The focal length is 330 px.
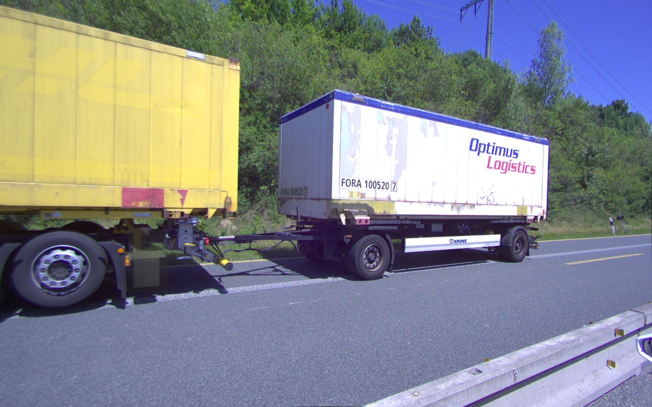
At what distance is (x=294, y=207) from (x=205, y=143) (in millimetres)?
1726

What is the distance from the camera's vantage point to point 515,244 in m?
9.81

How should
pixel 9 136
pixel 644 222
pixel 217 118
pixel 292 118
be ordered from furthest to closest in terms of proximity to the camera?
pixel 644 222 > pixel 292 118 > pixel 217 118 > pixel 9 136

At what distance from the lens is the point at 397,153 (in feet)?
22.4

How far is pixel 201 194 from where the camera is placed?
16.2 feet

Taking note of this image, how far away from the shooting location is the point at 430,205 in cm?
737

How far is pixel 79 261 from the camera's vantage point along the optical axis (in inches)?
166

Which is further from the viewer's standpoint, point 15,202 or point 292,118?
point 292,118

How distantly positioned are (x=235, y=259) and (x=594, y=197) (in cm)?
3170

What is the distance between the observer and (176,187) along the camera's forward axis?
4.76m

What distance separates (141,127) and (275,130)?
1945mm

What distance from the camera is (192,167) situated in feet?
15.9

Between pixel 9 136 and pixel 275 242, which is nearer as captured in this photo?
pixel 9 136

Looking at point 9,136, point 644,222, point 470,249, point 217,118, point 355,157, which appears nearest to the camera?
point 9,136

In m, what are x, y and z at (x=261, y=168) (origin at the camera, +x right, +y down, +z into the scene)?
(-1.08, -0.59, 5.39)

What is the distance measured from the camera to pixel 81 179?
4206mm

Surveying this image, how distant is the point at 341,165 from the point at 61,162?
507 centimetres

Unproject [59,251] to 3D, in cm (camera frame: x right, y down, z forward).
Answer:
(-333, 55, 413)

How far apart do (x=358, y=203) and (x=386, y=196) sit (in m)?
0.65

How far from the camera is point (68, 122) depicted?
4.12m

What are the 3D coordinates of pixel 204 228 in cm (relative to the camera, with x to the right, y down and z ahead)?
(-212, 37, 570)

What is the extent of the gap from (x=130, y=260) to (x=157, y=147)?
154 centimetres
